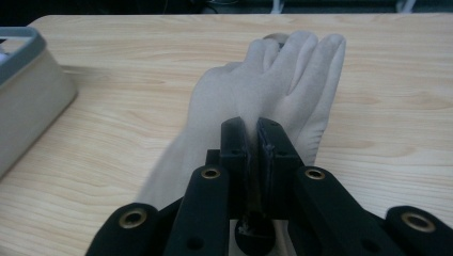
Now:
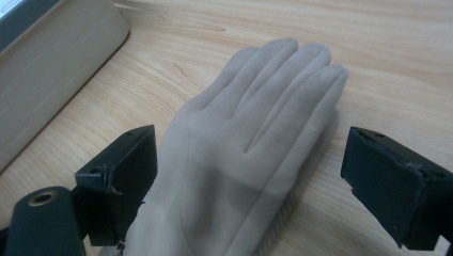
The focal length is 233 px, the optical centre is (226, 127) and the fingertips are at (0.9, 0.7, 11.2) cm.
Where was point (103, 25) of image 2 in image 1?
[55, 86]
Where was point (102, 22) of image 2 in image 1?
[54, 85]
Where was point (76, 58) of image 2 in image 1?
[31, 116]
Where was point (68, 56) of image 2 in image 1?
[24, 114]
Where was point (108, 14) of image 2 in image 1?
[59, 78]
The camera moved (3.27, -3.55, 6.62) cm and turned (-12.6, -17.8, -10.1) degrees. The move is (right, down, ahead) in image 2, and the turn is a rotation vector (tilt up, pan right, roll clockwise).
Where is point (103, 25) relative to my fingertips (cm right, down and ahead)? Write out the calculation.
In image 1: (55, 86)
Lens distortion: small
With the camera's turn undone = (55, 86) rotated by (12.6, 17.8, 10.1) degrees = (153, 19)
Parallax in x = 153 - 103 = 50 px
Pixels from centre = 153 - 226 = -73 px
Depth = (focal length * move right - pixels from centre * move ahead) / parallax = (233 * 3.27 - (-73) * 6.62) / 50 = (761.91 - (-483.26)) / 50 = 1245.17 / 50 = 24.9 cm
Right of the camera ≈ -13.3 cm
Down from the camera ≈ -11.1 cm
Offset = (right, down, depth) - fingertips = (-13.3, -11.1, 24.9) - (0.9, 0.7, 11.2) = (-14.2, -11.8, 13.7) cm
If I closed now, would that point be between the fingertips? no
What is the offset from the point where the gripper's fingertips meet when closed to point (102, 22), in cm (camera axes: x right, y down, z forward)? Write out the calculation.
In image 1: (54, 85)
Lens distortion: small
With the camera's turn undone = (54, 85) rotated by (12.6, 17.8, 10.1) degrees = (152, 18)
Parallax in x = 152 - 102 = 50 px
Pixels from centre = 152 - 226 = -74 px
Depth = (focal length * move right - pixels from centre * move ahead) / parallax = (233 * 3.27 - (-74) * 6.62) / 50 = (761.91 - (-489.88)) / 50 = 1251.79 / 50 = 25.0 cm
Right of the camera ≈ -13.5 cm
Down from the camera ≈ -11.4 cm
Offset = (right, down, depth) - fingertips = (-13.5, -11.4, 25.0) - (0.9, 0.7, 11.2) = (-14.4, -12.1, 13.8) cm
If I closed now, would that point be between the fingertips? no
